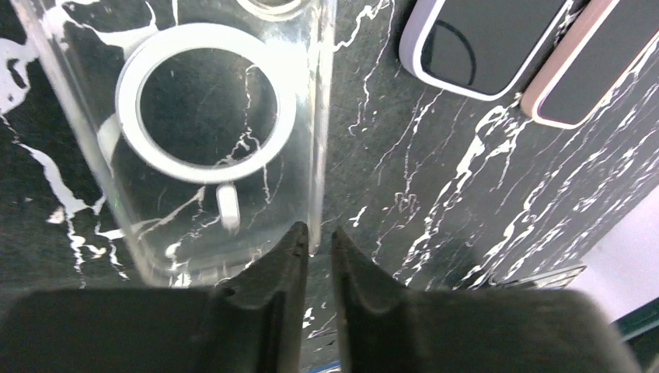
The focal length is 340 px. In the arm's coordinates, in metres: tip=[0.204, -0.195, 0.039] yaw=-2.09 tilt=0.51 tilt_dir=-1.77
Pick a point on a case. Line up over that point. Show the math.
Case: at (190, 78)
Where the gripper would land: (296, 198)
Offset right in the picture ~ -0.034 m
Offset up in the picture ~ 0.068 m
Picture right, in the arm's axes = (cos(yaw), sin(yaw)) = (cos(-2.09), sin(-2.09)) = (-0.496, -0.868)
Picture up, in the arm's axes = (-sin(yaw), cos(yaw)) = (0.868, -0.496)
Move = offset right * picture right + offset up * picture up = -0.034 * (-0.496, -0.868) + 0.068 * (0.868, -0.496) = (0.076, -0.004) m
Target = tip + move = (0.204, -0.195) + (0.076, -0.004) = (0.280, -0.199) m
Distance to move = sqrt(0.076**2 + (-0.004)**2) = 0.076 m
Lined up to begin with (within 0.02 m)? 0.076 >= 0.02, so no
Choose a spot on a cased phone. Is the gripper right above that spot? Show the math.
Cased phone: at (472, 40)
Where the gripper would land: (296, 198)
Offset right in the picture ~ 0.078 m
Offset up in the picture ~ 0.067 m
Picture right, in the arm's axes = (cos(yaw), sin(yaw)) = (cos(-2.09), sin(-2.09)) = (-0.496, -0.868)
Picture up, in the arm's axes = (-sin(yaw), cos(yaw)) = (0.868, -0.496)
Move = offset right * picture right + offset up * picture up = 0.078 * (-0.496, -0.868) + 0.067 * (0.868, -0.496) = (0.019, -0.101) m
Target = tip + move = (0.204, -0.195) + (0.019, -0.101) = (0.223, -0.296) m
Distance to move = sqrt(0.019**2 + (-0.101)**2) = 0.103 m
Lined up (within 0.02 m)? 0.103 >= 0.02, so no
